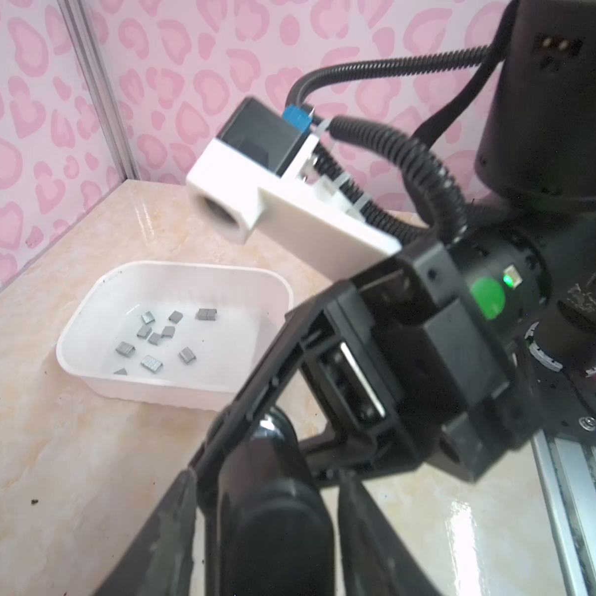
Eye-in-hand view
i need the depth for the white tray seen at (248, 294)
17.1 in

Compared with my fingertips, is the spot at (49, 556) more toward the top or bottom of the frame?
bottom

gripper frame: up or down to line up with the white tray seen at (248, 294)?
down

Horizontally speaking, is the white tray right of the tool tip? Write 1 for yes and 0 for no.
0

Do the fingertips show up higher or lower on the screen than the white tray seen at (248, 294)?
lower

